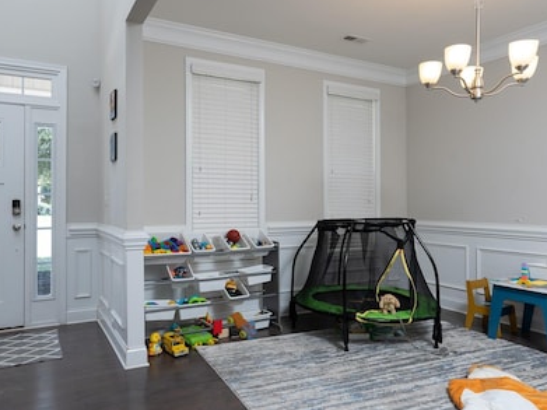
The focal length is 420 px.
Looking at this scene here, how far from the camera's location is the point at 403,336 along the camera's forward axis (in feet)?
11.8

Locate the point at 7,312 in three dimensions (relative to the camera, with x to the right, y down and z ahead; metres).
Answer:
(-2.39, 0.96, 3.61)

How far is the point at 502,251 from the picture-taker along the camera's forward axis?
167 inches

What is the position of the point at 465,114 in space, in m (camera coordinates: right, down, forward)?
(1.98, -0.95, 4.57)

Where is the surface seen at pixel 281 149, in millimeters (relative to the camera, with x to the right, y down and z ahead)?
(72, -580, 4366)

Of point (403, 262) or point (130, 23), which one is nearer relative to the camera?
point (130, 23)

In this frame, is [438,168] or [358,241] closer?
[358,241]

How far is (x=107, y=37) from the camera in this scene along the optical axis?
143 inches

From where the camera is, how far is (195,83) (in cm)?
387

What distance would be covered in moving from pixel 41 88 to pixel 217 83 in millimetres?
1649

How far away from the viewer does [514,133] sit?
13.7ft

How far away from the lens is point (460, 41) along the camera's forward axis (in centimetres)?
422

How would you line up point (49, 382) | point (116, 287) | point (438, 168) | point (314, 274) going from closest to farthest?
point (49, 382), point (116, 287), point (314, 274), point (438, 168)

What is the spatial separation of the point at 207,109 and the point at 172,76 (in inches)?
17.4

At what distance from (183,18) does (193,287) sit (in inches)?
92.1

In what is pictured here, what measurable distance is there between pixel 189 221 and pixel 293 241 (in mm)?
1165

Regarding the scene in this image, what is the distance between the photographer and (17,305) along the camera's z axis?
366 centimetres

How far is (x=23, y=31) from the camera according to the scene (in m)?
3.63

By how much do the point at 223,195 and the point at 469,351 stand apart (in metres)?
2.41

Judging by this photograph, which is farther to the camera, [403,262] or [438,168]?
[438,168]

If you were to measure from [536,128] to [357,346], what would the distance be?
2.54 m

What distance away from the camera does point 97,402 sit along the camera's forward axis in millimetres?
2403

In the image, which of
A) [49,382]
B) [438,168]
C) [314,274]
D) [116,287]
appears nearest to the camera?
[49,382]
